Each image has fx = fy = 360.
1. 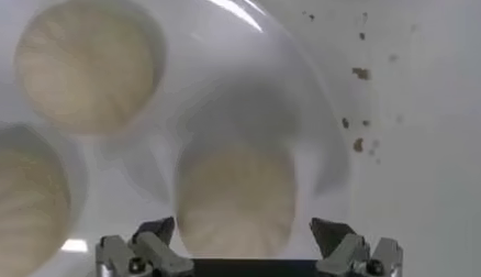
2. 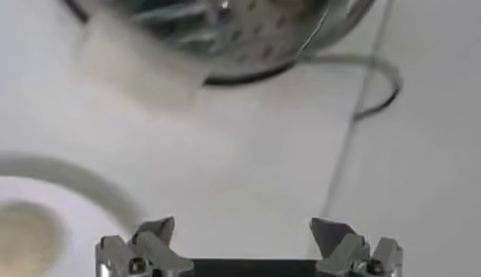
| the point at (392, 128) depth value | 20.5 inches. |
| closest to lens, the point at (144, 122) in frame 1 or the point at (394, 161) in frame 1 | The point at (144, 122) in frame 1. |
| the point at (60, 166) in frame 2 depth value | 14.6 inches. |
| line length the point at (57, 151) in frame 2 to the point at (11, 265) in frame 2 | 4.7 inches. |
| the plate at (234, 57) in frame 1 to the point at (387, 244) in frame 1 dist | 5.9 inches. |
